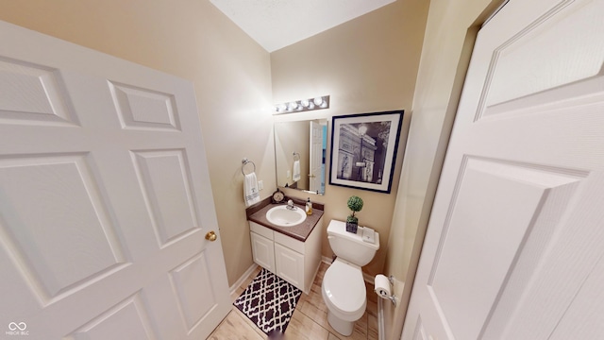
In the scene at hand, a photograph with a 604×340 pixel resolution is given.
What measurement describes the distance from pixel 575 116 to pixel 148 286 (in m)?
1.57

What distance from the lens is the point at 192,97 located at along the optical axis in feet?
2.97

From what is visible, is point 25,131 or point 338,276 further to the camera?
point 338,276

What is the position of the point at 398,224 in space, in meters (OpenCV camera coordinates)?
(0.74, 0.41, 1.16)

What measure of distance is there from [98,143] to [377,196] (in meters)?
1.77

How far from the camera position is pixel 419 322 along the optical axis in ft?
2.38

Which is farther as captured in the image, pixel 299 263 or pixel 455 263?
pixel 299 263

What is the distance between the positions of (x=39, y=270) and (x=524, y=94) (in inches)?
61.4

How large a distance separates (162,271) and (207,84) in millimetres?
1250

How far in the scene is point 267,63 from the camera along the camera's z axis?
163 cm

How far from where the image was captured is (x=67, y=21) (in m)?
0.64

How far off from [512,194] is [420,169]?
1.57ft

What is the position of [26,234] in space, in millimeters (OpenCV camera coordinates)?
(-908, 213, 501)

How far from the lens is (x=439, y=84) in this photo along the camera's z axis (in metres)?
0.71

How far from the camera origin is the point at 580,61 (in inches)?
11.2

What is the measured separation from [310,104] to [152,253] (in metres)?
1.56

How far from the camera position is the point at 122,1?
0.76m

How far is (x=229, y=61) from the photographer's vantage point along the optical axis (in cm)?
129

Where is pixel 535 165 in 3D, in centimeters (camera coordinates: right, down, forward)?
(53, -1, 34)

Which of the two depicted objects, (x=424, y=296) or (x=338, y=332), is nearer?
(x=424, y=296)

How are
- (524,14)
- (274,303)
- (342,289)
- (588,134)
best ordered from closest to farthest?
(588,134), (524,14), (342,289), (274,303)

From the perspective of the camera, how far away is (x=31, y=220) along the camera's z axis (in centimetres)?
51

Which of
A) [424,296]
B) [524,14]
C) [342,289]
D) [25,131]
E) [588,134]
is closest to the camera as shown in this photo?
[588,134]
